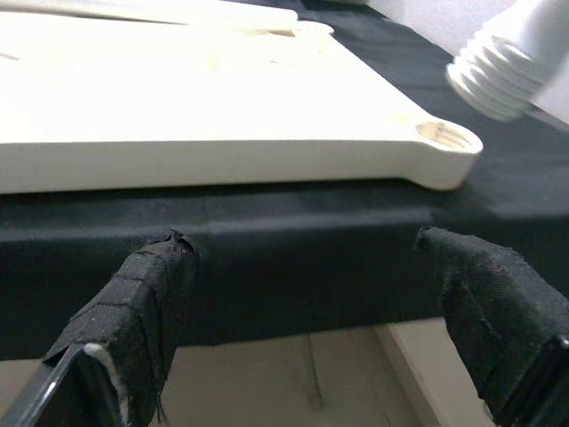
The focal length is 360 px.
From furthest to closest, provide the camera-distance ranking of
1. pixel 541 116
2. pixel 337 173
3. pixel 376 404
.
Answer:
pixel 376 404 → pixel 541 116 → pixel 337 173

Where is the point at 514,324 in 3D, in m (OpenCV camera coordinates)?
(0.042, 0.021, 0.068)

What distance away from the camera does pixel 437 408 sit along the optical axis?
81.0 centimetres

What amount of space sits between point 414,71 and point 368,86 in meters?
0.21

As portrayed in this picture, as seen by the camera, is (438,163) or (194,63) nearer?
(438,163)

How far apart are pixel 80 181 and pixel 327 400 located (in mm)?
801

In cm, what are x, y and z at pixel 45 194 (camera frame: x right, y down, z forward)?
(-13.6, -1.0, 20.5)

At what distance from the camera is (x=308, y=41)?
0.47 meters

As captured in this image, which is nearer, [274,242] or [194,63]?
[274,242]

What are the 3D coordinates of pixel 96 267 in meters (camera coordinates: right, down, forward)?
(-0.102, 0.029, 0.194)

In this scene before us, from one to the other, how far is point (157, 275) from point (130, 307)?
1.1 centimetres

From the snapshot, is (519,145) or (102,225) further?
(519,145)

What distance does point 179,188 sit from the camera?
0.23 m

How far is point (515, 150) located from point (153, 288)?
1.242 ft

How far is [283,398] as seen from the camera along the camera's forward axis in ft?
2.71

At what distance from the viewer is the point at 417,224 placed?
0.777ft

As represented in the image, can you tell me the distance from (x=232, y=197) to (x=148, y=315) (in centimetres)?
15.8

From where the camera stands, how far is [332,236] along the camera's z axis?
0.23m

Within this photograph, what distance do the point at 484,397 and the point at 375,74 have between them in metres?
0.35

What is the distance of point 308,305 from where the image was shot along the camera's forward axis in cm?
24.5

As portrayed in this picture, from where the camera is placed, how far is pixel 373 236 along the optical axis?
0.23 m

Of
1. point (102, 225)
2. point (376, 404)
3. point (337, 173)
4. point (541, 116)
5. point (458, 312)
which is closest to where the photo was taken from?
point (458, 312)

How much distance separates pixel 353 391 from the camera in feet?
2.81
